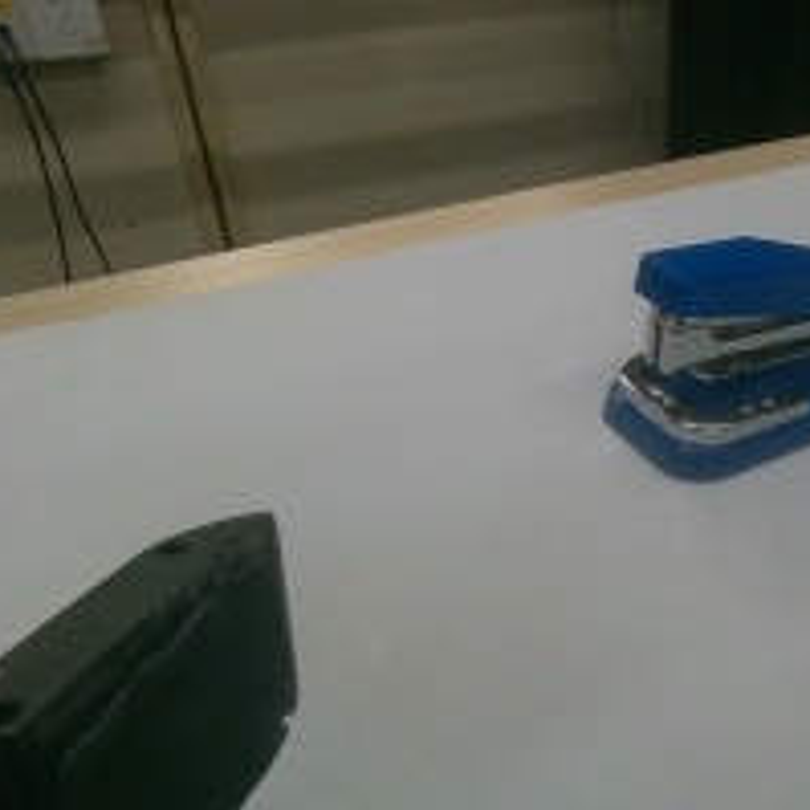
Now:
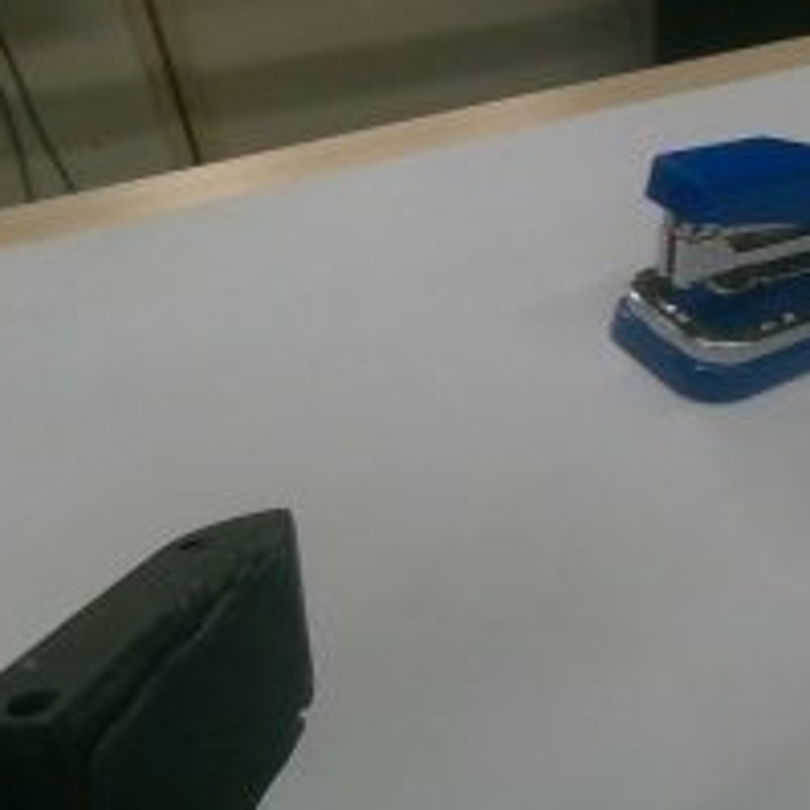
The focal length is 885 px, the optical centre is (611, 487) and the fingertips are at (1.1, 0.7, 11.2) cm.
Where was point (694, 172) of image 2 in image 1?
[678, 268]
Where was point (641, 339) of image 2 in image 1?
[629, 421]
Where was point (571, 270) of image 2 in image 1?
[571, 355]
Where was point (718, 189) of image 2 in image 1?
[700, 284]
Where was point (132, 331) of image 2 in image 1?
[157, 406]
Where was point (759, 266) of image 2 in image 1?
[739, 355]
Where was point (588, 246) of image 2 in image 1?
[586, 333]
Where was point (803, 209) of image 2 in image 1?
[781, 303]
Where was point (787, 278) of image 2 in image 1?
[765, 367]
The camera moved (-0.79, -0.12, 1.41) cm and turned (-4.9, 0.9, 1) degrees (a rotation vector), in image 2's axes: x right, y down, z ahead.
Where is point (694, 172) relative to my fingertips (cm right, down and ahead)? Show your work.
Same point in image 1: (678, 268)
Lens distortion: small
Without the rotation = (678, 268) rotated by (4.9, -0.9, -1) degrees = (661, 185)
Parallax in x = 661 - 694 = -33 px
Pixels from centre = 661 - 611 = 50 px
Depth = (focal length * move right - pixels from centre * move ahead) / parallax = (885 * (-0.79) - 50 * 1.41) / (-33) = (-699.15 - 70.5) / (-33) = -769.65 / (-33) = 23.3 cm
Right of the camera = (x - centre x) * depth / focal length = (694 - 611) * 23.3 / 885 = 2.2 cm
Down from the camera = (y - centre y) * depth / focal length = (172 - 487) * 23.3 / 885 = -8.3 cm
Offset = (right, down, depth) - fingertips = (2.2, -8.3, 23.3) - (1.1, 0.7, 11.2) = (1.1, -9.0, 12.1) cm
Would closing now pinch that exact spot? no
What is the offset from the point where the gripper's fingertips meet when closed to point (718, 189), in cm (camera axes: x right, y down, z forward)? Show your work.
Same point in image 1: (700, 284)
Lens distortion: small
Without the rotation = (700, 284) rotated by (4.9, -0.9, -1) degrees = (684, 201)
Parallax in x = 684 - 718 = -34 px
Pixels from centre = 684 - 611 = 73 px
Depth = (focal length * move right - pixels from centre * move ahead) / parallax = (885 * (-0.79) - 73 * 1.41) / (-34) = (-699.15 - 102.93) / (-34) = -802.08 / (-34) = 23.6 cm
Right of the camera = (x - centre x) * depth / focal length = (718 - 611) * 23.6 / 885 = 2.9 cm
Down from the camera = (y - centre y) * depth / focal length = (189 - 487) * 23.6 / 885 = -7.9 cm
Offset = (right, down, depth) - fingertips = (2.9, -7.9, 23.6) - (1.1, 0.7, 11.2) = (1.8, -8.6, 12.4) cm
Would closing now pinch that exact spot? no
